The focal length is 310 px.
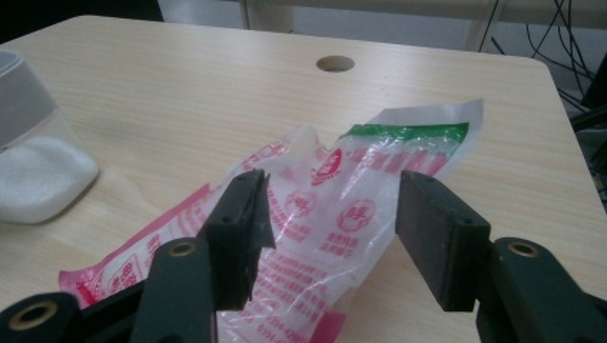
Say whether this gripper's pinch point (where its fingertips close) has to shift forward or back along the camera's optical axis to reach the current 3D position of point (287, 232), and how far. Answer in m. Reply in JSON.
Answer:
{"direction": "forward", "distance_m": 0.054}

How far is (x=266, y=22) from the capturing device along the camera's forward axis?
1835mm

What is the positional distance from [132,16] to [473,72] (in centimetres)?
136.4

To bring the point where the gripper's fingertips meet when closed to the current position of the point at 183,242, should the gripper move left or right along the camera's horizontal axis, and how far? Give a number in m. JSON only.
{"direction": "left", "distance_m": 0.035}

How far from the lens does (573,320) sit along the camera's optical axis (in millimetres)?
49

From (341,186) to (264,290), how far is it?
7.4cm

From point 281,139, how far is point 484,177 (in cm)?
17.1

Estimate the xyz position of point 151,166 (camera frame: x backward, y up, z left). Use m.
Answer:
(-0.279, 0.004, 0.136)

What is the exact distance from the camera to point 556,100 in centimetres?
32.3

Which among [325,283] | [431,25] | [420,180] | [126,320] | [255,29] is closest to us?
[126,320]

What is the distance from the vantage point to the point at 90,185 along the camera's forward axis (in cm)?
26.5

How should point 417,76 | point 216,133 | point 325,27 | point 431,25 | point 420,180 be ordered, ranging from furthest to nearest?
point 325,27 > point 431,25 > point 417,76 > point 216,133 > point 420,180

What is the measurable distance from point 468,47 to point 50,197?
5.803 feet

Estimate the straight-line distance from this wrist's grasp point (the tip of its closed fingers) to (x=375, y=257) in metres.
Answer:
0.043

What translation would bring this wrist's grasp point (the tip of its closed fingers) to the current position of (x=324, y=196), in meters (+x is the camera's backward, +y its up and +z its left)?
(-0.067, -0.008, -0.003)

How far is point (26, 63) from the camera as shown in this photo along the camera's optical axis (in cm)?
20.4

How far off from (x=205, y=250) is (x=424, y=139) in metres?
0.147

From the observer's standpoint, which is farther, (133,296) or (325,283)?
(325,283)

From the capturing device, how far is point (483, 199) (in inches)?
9.28

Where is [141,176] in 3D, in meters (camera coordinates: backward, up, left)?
(-0.270, -0.004, 0.141)

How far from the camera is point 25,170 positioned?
212 mm

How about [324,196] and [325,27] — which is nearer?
[324,196]

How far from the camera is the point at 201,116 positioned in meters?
0.332

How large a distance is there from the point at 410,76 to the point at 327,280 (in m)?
0.315

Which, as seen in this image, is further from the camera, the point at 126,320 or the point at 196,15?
the point at 196,15

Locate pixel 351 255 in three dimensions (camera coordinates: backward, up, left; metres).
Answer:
(-0.136, -0.037, -0.021)

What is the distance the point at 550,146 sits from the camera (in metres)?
0.274
